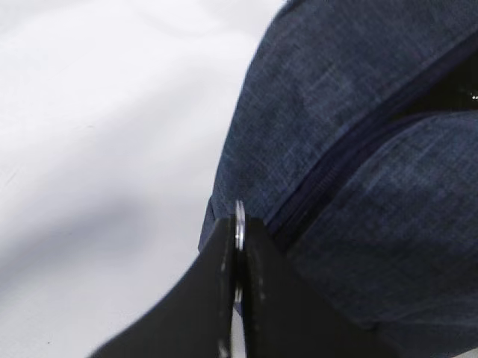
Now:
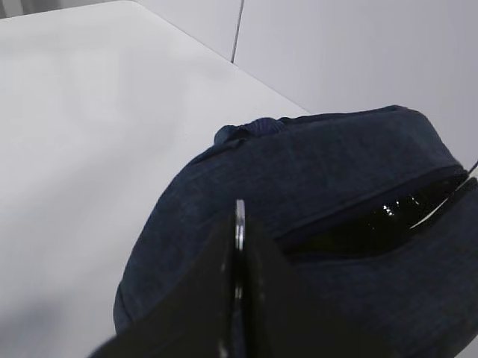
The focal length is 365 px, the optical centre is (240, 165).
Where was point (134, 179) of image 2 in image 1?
[205, 105]
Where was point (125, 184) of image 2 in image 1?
[197, 109]
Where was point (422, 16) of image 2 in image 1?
out of view
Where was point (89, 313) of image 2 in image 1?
[176, 212]
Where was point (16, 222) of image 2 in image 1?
[100, 141]
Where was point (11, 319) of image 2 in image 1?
[103, 217]
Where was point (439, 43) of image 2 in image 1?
out of view
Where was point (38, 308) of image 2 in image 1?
[128, 208]
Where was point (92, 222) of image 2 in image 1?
[170, 140]
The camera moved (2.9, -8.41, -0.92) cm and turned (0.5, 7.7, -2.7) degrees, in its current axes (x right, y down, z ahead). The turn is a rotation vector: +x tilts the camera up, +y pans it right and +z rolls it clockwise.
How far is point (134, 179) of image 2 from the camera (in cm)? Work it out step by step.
In image 1: (205, 105)
Lens distortion: small
With the camera's turn undone = (205, 105) rotated by (-0.5, -7.7, 2.7) degrees = (158, 104)
Shift in y = 104 - 179 = -75 px
Pixels from centre = 104 - 165 = -61 px
Depth = (focal length * move down - pixels from centre * move ahead) / shift = (365 * (-8.41) - (-61) * (-0.92)) / (-75) = (-3069.65 - 56.12) / (-75) = -3125.77 / (-75) = 41.7 cm
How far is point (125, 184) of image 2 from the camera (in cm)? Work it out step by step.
In image 1: (197, 109)
Lens distortion: small
With the camera's turn undone = (197, 109) rotated by (-0.5, -7.7, 2.7) degrees = (149, 108)
Shift in y = 108 - 184 = -76 px
Pixels from centre = 108 - 165 = -57 px
Depth = (focal length * move down - pixels from centre * move ahead) / shift = (365 * (-8.41) - (-57) * (-0.92)) / (-76) = (-3069.65 - 52.44) / (-76) = -3122.09 / (-76) = 41.1 cm
